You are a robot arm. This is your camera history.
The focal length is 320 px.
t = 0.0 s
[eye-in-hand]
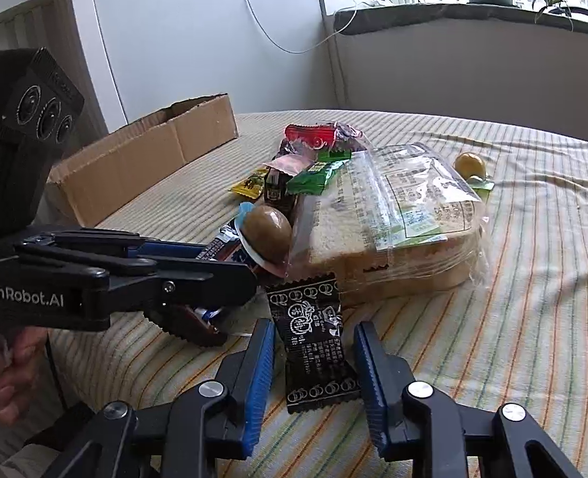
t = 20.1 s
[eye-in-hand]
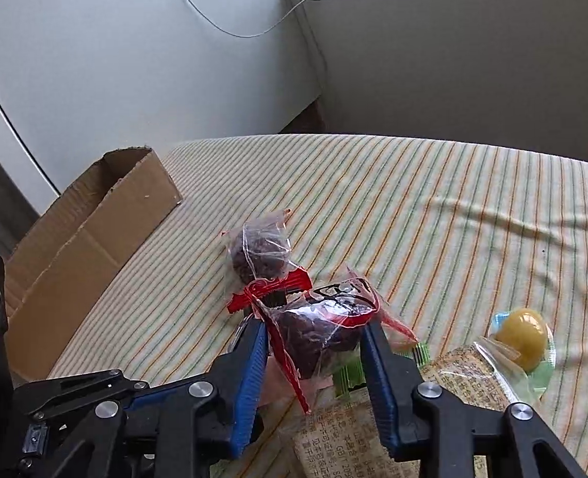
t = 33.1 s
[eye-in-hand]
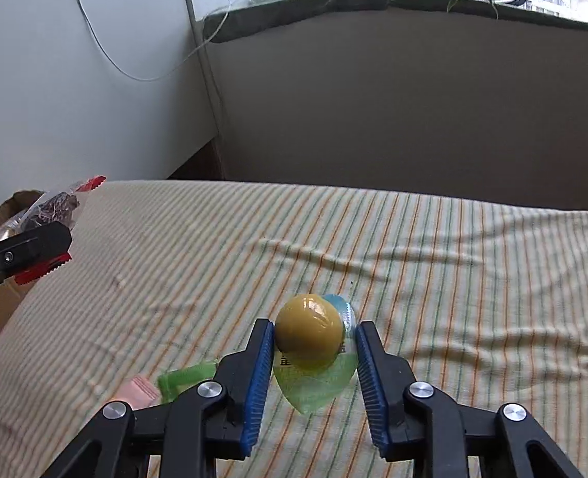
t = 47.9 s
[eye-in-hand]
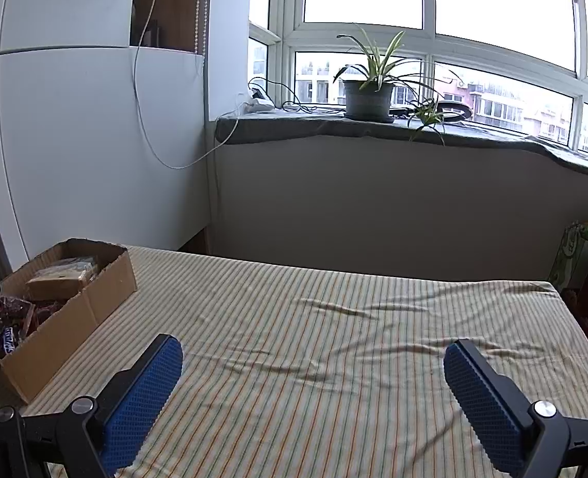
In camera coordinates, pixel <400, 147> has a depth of 29 inches.
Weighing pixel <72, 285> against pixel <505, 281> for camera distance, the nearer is pixel <72, 285>.
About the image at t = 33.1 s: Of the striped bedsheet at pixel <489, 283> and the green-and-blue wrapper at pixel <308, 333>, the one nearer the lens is the green-and-blue wrapper.
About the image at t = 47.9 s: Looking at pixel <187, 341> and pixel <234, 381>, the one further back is pixel <187, 341>.
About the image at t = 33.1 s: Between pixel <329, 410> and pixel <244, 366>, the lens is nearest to pixel <244, 366>.
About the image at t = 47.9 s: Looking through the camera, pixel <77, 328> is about 12 inches away.
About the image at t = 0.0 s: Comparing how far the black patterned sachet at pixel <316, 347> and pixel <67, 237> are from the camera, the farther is pixel <67, 237>.
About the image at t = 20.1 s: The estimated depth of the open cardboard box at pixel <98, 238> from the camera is 9 inches.
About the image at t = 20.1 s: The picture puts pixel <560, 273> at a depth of 5 inches.
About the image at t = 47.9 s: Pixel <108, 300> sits 14 inches from the camera.
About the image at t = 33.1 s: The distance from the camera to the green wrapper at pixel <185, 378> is 6 inches.
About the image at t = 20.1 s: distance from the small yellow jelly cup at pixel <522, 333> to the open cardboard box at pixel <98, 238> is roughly 12 inches
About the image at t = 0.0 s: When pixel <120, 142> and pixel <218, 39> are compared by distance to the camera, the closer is pixel <120, 142>.
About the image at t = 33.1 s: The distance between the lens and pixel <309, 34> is 21 inches.
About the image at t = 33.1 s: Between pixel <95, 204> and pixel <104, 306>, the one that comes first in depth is pixel <104, 306>.
